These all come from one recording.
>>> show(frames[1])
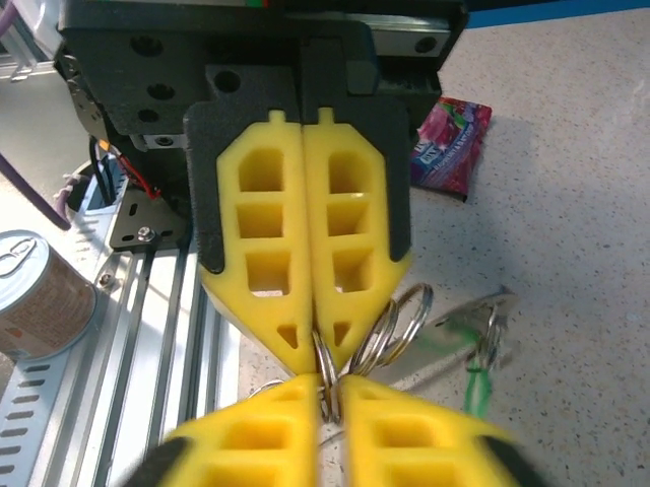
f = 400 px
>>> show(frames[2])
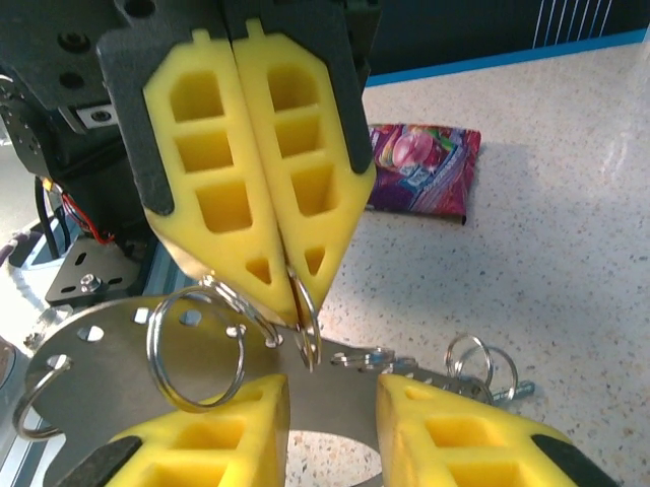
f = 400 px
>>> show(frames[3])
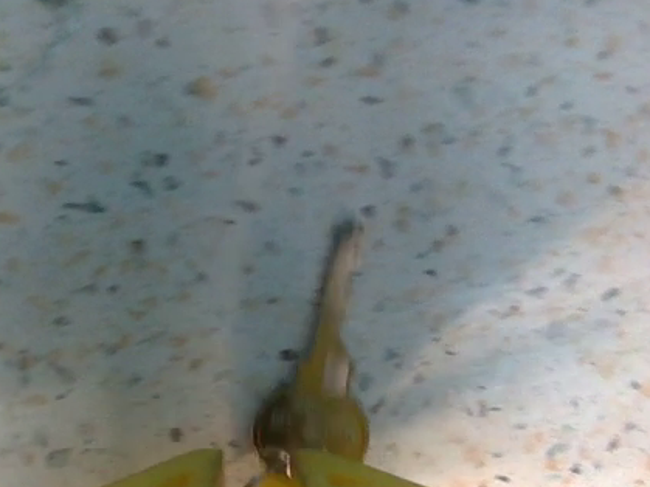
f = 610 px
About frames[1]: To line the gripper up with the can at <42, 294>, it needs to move 19 centimeters to the left.
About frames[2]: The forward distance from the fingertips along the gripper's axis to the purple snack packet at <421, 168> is 26 centimeters.
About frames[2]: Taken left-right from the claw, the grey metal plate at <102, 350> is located 5 centimeters to the left.
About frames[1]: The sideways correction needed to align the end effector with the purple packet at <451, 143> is 11 centimeters to the right.
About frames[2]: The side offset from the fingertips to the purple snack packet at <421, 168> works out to 8 centimeters to the right.
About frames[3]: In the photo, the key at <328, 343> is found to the right of the gripper.
